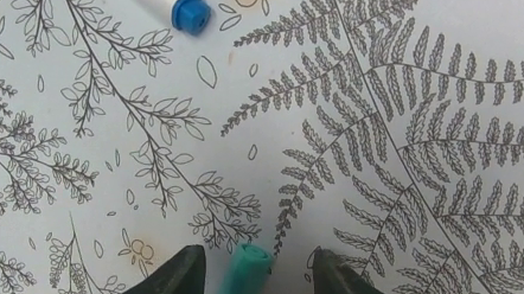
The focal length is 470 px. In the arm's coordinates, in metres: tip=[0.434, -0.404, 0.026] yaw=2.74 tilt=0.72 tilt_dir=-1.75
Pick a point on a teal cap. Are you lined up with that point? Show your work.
Teal cap: pixel (243, 281)
Going straight down, the gripper lands at: (259, 255)
Offset right in the image ≈ -0.005 m
Offset up in the image ≈ -0.009 m
Image right, in the arm's axes = (cos(yaw), sin(yaw)) = (cos(2.74), sin(2.74)) = (-0.920, 0.391)
Image up, in the arm's axes = (-sin(yaw), cos(yaw)) = (-0.391, -0.920)
Move = offset right × image right + offset up × image up = -0.005 × (-0.920, 0.391) + (-0.009) × (-0.391, -0.920) = (0.008, 0.006) m
Goal = tip + move = (0.434, -0.404) + (0.008, 0.006) = (0.442, -0.398) m
Distance to move = √(0.008² + 0.006²) = 0.010 m
Lined up (within 0.02 m)? 0.010 < 0.02, so yes
